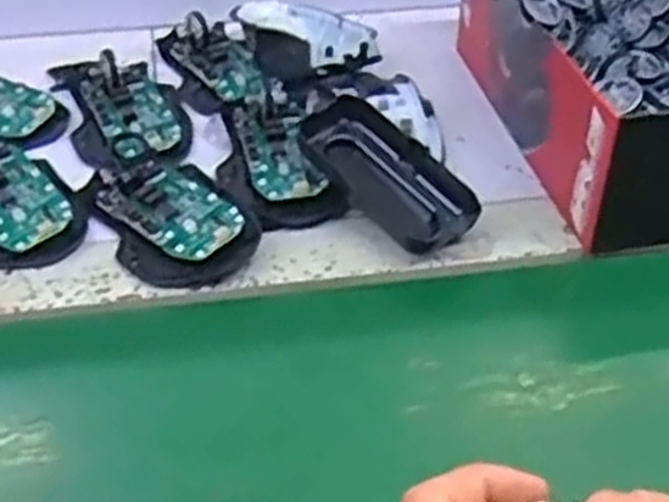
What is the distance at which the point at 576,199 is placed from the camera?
0.54 m

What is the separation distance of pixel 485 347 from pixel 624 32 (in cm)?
24.4

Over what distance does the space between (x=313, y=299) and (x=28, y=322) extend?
0.14 meters

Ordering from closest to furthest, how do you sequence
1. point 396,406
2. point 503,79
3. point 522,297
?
point 396,406
point 522,297
point 503,79

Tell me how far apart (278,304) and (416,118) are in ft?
0.52

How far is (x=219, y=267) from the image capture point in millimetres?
517

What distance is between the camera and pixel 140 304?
1.661ft

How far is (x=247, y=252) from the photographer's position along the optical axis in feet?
1.73

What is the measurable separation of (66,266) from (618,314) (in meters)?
0.30

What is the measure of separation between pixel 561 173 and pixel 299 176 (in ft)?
0.49

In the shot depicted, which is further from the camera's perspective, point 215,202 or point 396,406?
point 215,202

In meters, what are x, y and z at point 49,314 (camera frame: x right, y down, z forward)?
(-0.145, 0.033, 0.498)

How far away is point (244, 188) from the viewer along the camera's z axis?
1.846ft

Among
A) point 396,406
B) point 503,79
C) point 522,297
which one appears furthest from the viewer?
point 503,79

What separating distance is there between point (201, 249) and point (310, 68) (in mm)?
181

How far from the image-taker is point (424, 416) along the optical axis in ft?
1.52

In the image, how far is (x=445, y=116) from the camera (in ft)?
2.11

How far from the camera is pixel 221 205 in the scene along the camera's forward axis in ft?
1.75

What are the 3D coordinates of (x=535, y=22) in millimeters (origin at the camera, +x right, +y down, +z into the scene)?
(116, -132, 563)

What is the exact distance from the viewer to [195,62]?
26.50 inches

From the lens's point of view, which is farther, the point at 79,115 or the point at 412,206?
the point at 79,115

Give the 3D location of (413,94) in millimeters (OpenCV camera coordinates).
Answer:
(49, -96, 602)
